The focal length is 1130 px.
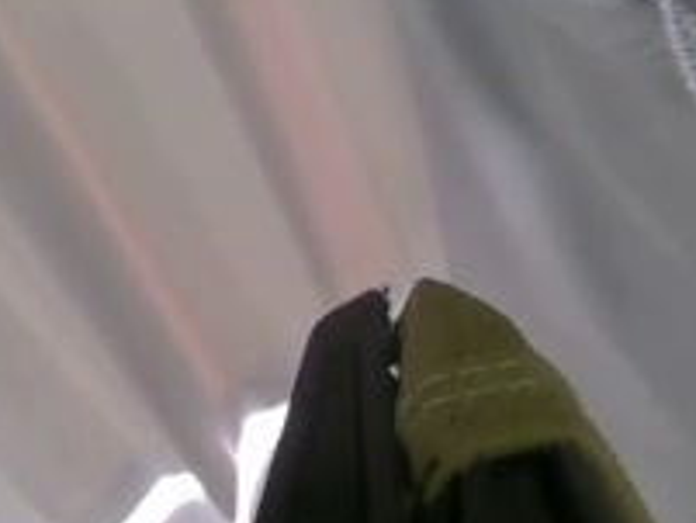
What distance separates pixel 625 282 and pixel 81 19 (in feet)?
2.164

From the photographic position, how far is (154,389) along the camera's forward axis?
1269 mm

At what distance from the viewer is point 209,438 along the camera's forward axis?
1.369 metres

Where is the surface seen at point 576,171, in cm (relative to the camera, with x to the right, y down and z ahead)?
(8.8, -3.3, 44.5)

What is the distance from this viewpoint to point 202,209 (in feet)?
3.903

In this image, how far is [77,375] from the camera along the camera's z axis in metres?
1.220

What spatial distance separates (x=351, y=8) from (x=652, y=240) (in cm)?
74.7

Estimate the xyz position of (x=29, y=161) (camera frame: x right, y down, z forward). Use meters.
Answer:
(-0.293, -0.091, 1.043)

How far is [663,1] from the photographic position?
0.344 m

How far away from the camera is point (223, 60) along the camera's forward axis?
42.93 inches

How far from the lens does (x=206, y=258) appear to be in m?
1.234

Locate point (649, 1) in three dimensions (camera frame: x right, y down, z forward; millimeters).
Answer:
(93, -79, 362)

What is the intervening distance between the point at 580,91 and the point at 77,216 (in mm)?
774

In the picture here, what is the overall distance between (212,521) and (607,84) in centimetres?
110.4

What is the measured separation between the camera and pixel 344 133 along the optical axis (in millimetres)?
1250

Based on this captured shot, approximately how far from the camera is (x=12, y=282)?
1105 millimetres
